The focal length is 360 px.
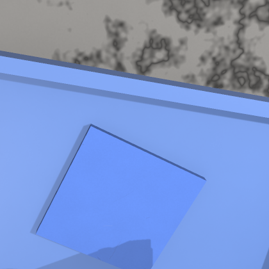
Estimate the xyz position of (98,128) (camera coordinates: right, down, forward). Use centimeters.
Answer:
(-1.8, -0.3, 17.2)

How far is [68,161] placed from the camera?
178mm

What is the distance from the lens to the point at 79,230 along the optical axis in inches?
7.31

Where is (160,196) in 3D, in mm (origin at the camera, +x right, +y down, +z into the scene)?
(13, 31, 185)

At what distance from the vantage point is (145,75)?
0.173m

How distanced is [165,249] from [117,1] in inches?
5.13

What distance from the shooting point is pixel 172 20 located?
16.7cm

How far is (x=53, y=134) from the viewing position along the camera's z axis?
173 mm

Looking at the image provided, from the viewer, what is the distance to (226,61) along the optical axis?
0.175 metres

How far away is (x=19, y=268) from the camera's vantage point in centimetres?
19.3

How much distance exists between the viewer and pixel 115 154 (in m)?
0.175

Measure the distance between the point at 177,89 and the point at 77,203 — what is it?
2.99 inches

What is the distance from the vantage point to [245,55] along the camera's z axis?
176 millimetres

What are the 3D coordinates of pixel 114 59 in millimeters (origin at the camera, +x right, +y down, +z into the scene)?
(-10, -35, 169)
